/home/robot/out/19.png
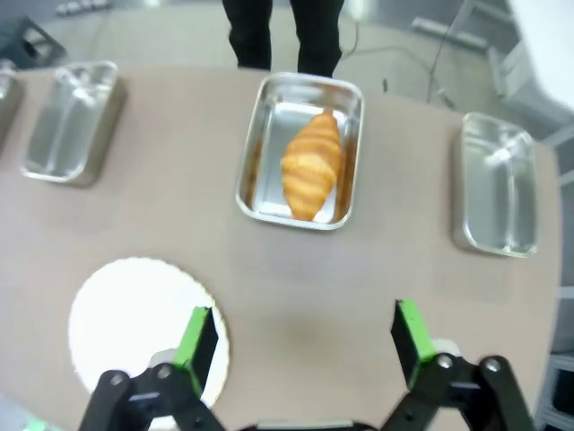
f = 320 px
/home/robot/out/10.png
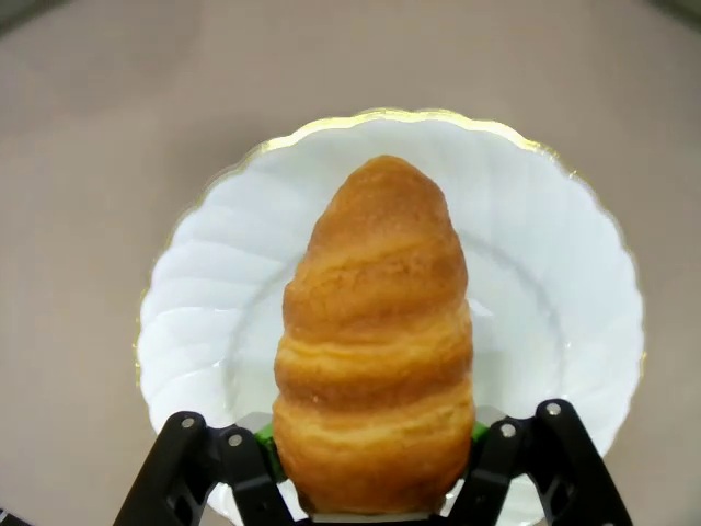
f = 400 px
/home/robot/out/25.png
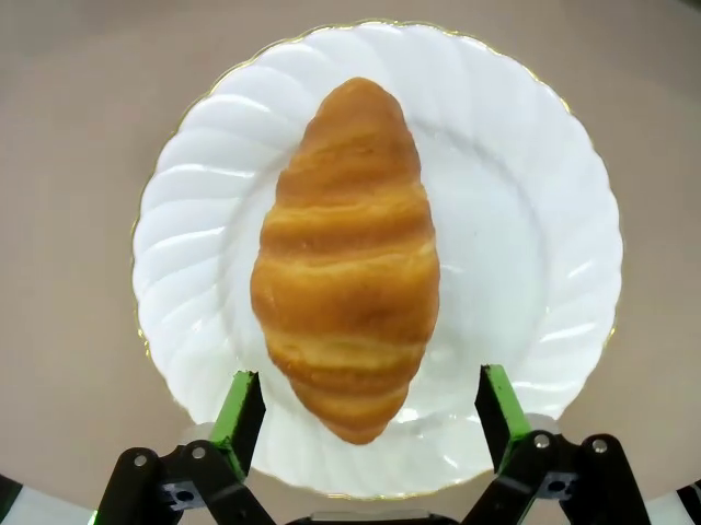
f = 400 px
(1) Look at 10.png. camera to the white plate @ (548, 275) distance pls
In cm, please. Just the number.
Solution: 13.4
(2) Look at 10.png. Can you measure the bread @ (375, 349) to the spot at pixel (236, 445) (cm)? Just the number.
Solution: 4.8
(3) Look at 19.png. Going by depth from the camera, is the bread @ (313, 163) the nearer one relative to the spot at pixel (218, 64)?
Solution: Yep.
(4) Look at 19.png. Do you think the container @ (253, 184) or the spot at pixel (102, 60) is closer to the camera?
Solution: container @ (253, 184)
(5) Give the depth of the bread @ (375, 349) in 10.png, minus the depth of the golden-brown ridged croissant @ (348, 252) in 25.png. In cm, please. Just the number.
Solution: -3.1
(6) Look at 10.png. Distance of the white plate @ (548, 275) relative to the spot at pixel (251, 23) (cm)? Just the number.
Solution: 14.6
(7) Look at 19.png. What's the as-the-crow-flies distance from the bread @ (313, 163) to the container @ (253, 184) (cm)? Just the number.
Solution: 8.1
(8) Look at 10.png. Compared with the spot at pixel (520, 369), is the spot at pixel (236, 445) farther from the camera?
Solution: Nope.
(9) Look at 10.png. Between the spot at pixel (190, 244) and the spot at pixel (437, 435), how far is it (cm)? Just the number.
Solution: 10.5
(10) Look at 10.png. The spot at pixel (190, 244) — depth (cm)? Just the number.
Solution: 13.6
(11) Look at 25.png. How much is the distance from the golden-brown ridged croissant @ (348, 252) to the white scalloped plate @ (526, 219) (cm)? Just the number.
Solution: 8.0
